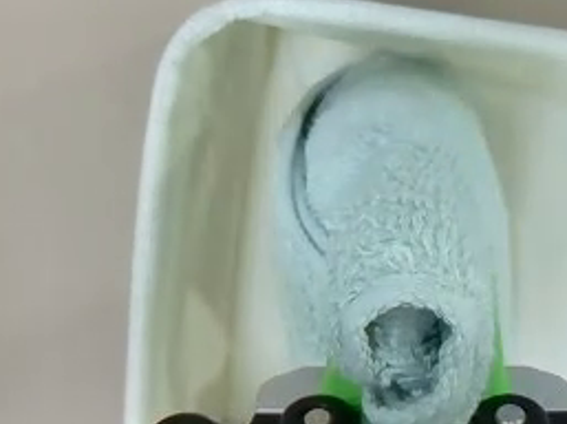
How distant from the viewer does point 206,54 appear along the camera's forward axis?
0.763 ft

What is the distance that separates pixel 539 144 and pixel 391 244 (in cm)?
22.8

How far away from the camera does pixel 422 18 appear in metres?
0.206

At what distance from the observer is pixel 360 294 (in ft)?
0.423

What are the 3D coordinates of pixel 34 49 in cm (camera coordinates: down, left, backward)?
(-7.4, 12.0, -36.6)

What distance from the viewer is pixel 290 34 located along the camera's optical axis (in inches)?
13.46

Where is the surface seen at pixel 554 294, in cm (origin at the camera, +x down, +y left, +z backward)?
(4.1, -12.5, -35.9)

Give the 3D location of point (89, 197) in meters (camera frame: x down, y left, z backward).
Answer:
(-0.005, 0.094, -0.381)

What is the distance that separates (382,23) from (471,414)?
0.120 meters

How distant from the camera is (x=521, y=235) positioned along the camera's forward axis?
0.354 meters

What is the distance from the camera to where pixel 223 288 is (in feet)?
1.160

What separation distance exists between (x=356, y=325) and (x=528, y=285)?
256 millimetres

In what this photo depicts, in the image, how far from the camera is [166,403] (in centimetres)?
27.5

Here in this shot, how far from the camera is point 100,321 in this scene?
0.399m

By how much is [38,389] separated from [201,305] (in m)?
0.146

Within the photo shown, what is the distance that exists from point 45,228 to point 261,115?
0.127 metres

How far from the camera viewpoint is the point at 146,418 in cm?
25.6
